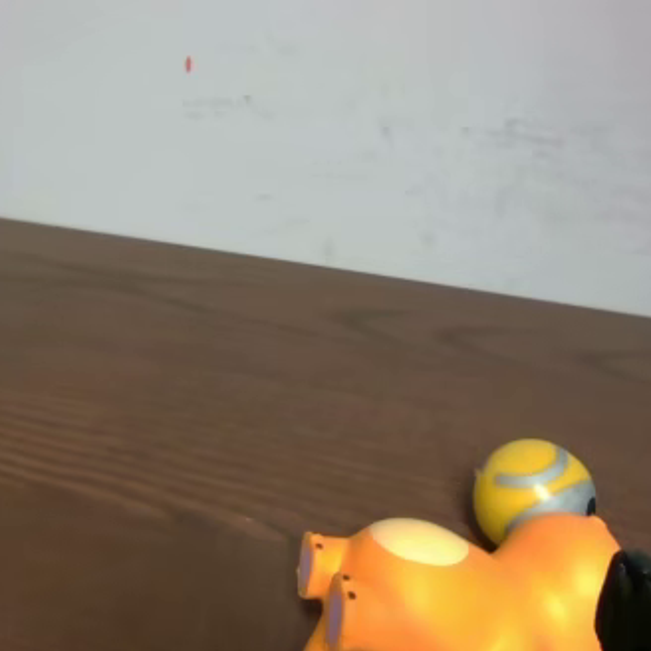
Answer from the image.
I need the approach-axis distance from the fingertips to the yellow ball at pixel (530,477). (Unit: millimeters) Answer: 176 mm.
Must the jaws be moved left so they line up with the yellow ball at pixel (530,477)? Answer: No.
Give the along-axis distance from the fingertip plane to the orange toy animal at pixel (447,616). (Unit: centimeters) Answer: 9 cm.
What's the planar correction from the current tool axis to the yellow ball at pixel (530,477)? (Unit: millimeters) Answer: 117 mm right, 110 mm down.
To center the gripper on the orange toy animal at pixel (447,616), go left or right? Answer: Right.
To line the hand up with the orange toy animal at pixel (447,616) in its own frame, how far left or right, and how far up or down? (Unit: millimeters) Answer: 57 mm right, 104 mm down.
